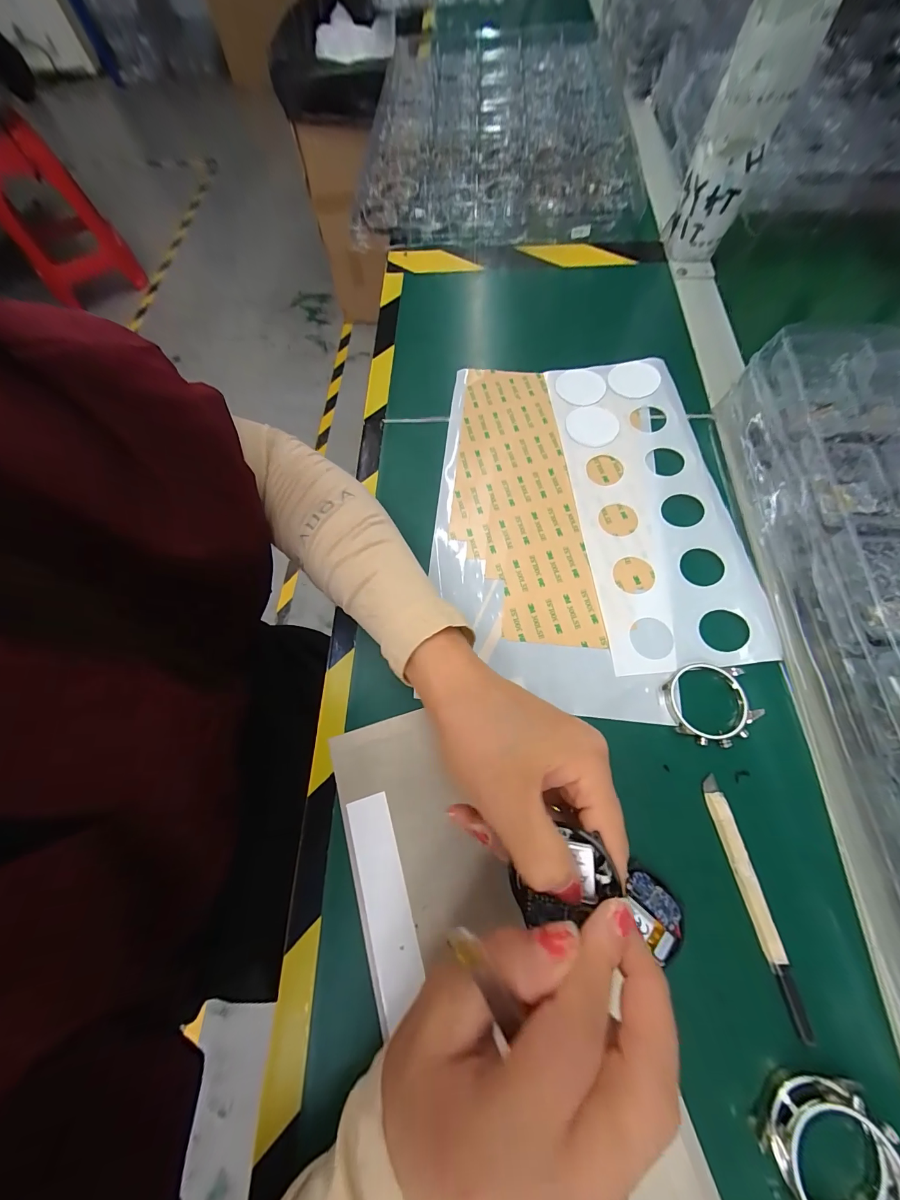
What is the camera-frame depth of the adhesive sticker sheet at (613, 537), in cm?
29.8
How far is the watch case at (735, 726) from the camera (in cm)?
23.3
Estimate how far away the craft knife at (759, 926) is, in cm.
19.9
